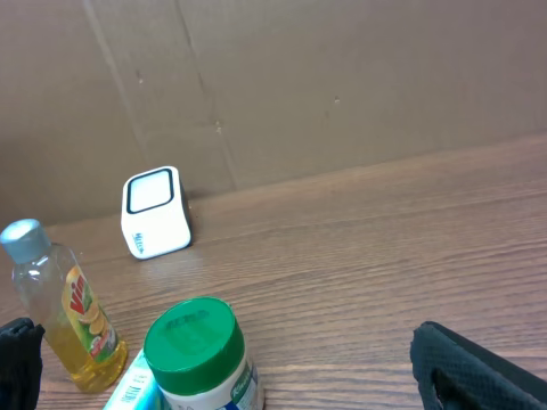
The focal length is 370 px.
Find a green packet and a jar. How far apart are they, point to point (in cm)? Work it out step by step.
Green packet: at (131, 387), depth ≈ 26.4 cm
Jar: at (195, 347), depth ≈ 23.7 cm
Difference across the image ≈ 6.3 cm
Depth difference = 26.4 − 23.7 = 2.7 cm
Straight-line distance = √(difference across the image² + depth difference²) = √(6.3² + 2.7²) = 6.9 cm
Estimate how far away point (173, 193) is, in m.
0.531
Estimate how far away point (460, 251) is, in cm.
36.5
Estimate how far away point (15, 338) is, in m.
0.084
